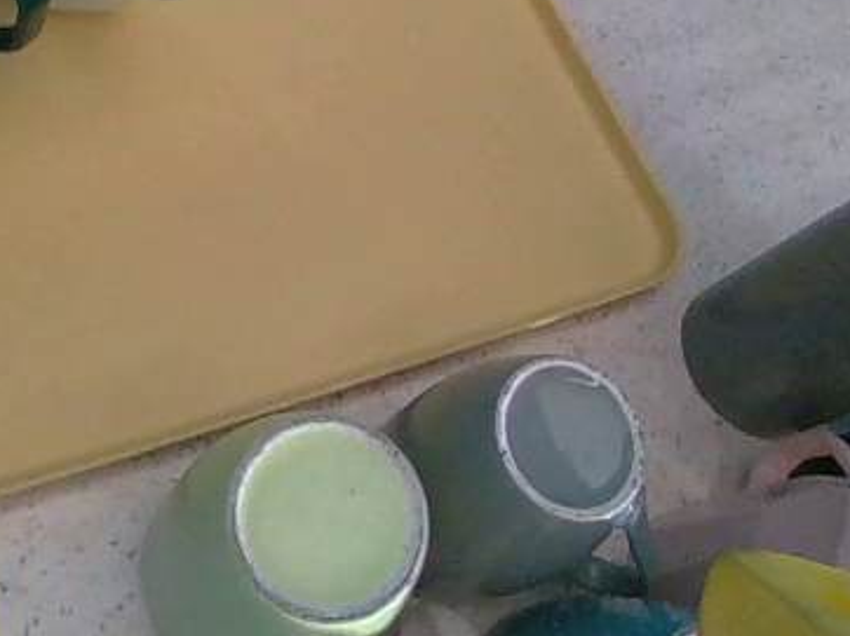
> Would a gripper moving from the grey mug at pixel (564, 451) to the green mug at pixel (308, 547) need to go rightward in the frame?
no
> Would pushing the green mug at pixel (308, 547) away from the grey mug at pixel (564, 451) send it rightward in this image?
no
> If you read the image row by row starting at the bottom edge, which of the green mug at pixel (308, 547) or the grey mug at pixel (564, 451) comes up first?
the green mug
